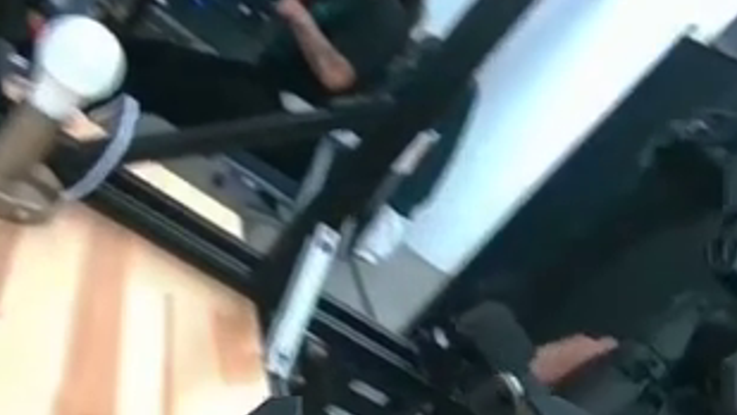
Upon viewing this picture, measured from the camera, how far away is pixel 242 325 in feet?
2.33

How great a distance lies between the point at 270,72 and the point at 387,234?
629mm

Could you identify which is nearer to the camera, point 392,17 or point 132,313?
point 132,313

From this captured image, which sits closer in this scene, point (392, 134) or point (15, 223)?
point (15, 223)

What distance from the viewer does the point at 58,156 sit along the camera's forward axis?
649 mm

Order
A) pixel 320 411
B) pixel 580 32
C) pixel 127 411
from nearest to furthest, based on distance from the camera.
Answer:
1. pixel 127 411
2. pixel 320 411
3. pixel 580 32

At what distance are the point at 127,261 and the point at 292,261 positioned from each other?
0.16 meters

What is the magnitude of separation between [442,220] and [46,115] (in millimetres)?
3462

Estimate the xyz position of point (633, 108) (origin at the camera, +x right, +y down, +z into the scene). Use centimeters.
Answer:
(99.6, -36.5, 300.0)

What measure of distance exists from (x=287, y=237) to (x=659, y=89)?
8.212 ft

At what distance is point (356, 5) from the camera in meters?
2.25

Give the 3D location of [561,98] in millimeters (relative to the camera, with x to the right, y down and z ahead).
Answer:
(943, -520, 3900)

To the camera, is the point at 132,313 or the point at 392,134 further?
the point at 392,134

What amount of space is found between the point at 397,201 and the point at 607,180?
87.0cm

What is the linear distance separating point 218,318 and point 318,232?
0.13 meters

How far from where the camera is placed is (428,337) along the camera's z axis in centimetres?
90.1

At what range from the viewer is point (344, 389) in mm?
830

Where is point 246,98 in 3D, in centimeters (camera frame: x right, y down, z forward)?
(-36.1, -31.5, 232.8)

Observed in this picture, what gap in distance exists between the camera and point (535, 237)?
3059 mm

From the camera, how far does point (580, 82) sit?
3867mm

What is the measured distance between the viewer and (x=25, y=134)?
583 mm

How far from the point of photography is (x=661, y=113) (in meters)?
2.84

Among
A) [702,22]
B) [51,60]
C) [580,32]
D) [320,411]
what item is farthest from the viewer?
[580,32]
